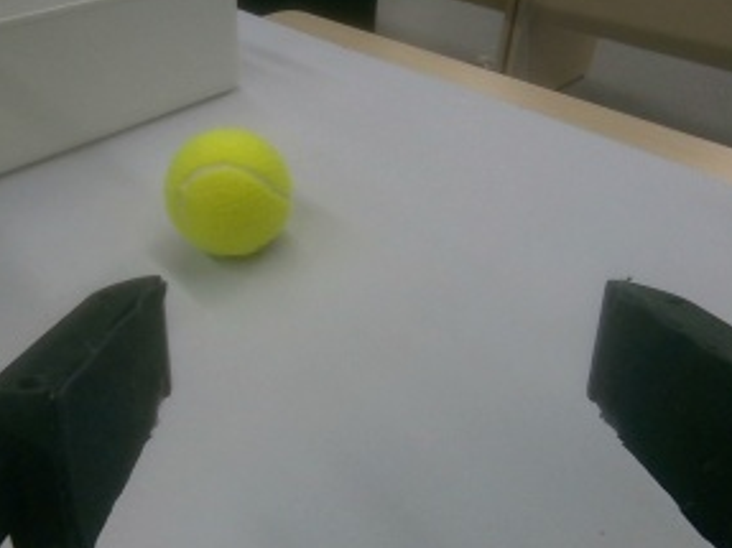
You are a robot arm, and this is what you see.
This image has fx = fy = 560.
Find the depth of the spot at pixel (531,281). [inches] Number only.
11.8
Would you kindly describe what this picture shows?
A yellow-green tennis ball rests on a white surface near a white box-like object, with two dark gripper fingers open in the foreground.
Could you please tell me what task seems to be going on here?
The gripper seems to be getting ready to pick up the tennis ball.
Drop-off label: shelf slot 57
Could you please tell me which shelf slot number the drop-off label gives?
Shelf slot 57
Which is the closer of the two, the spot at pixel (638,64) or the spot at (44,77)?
spot at (44,77)
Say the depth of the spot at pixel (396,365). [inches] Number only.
10.0
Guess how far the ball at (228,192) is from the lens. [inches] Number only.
10.3
